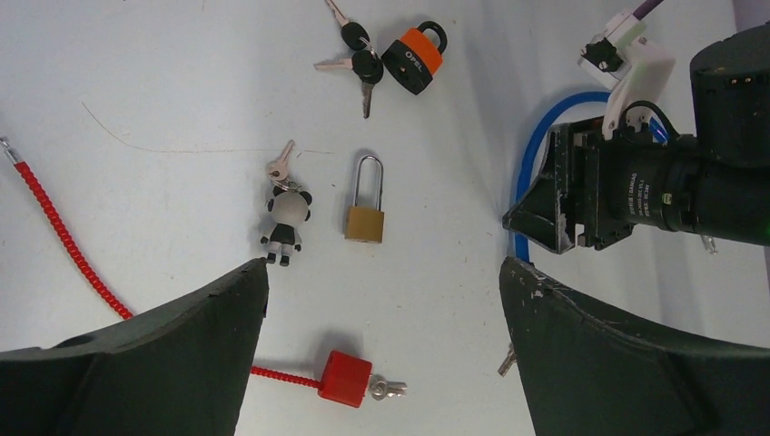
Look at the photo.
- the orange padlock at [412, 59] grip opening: 0.041 m
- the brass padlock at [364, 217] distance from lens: 0.308 m
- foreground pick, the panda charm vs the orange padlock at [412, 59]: The panda charm
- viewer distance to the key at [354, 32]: 0.326 m
